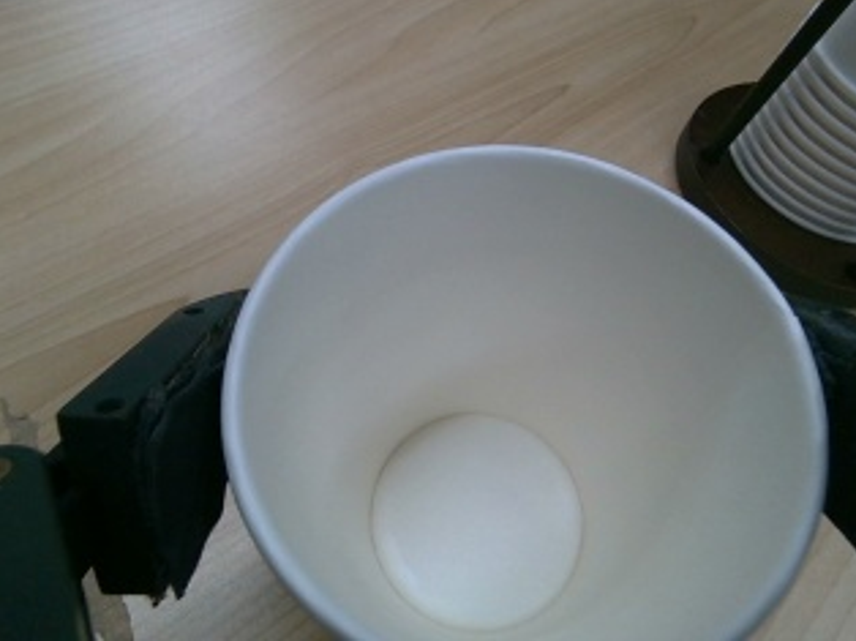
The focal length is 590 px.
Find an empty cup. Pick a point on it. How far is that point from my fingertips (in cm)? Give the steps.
Where the fingertips would meet: pixel (492, 353), depth ≈ 11.4 cm
Empty cup: pixel (505, 325), depth ≈ 11.0 cm
Forward = object depth - fingertip depth = 11.0 - 11.4 = -0.4 cm
Right of the fingertips ≈ 0.2 cm
Down from the fingertips ≈ -0.5 cm
Distance = √(forward² + right² + down²) = √((-0.4)² + 0.2² + (-0.5)²) = 0.7 cm
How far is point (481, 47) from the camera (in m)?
0.257
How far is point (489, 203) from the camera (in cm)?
9.5
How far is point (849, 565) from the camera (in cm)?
16.3
